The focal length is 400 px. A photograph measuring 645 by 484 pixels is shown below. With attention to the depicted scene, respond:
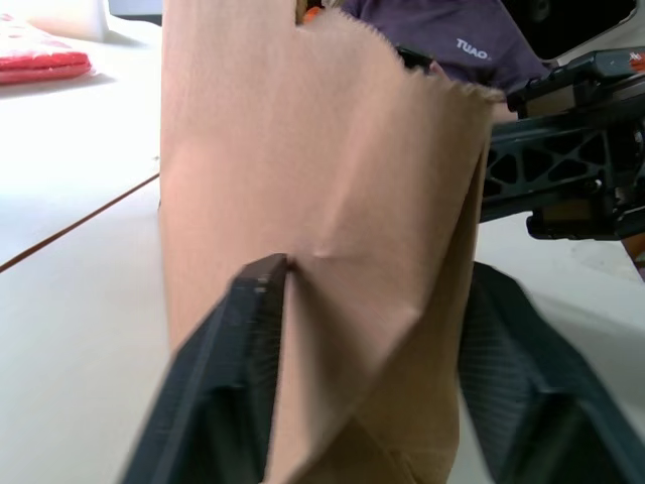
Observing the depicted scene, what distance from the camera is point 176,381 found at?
6.3cm

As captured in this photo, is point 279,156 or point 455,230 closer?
point 455,230

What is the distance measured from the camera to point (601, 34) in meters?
0.137

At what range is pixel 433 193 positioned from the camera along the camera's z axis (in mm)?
60

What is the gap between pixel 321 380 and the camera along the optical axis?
0.088 meters

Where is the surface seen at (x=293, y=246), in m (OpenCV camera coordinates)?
(-0.007, 0.001, 0.095)

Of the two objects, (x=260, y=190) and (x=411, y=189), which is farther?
(x=260, y=190)

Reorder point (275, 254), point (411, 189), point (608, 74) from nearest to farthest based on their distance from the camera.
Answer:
point (411, 189) < point (275, 254) < point (608, 74)

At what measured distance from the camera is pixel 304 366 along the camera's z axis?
0.093 metres

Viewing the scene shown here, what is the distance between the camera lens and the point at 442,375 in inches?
3.03

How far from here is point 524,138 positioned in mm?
111

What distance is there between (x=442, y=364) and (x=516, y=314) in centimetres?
2.0

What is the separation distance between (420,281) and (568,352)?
0.084ft

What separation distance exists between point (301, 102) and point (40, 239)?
19.4cm

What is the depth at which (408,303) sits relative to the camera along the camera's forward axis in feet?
0.229

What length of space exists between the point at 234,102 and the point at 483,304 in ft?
0.290

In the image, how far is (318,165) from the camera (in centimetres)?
8.6

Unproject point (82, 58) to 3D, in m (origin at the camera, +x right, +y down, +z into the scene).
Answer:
(-0.246, -0.188, 0.402)

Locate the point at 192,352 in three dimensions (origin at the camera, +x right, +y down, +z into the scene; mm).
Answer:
(-21, 18, 65)

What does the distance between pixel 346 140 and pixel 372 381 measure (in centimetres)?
4.7

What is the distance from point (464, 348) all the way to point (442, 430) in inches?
0.82

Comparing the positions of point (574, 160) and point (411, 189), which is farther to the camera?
point (574, 160)

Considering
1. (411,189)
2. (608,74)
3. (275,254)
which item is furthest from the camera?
(608,74)
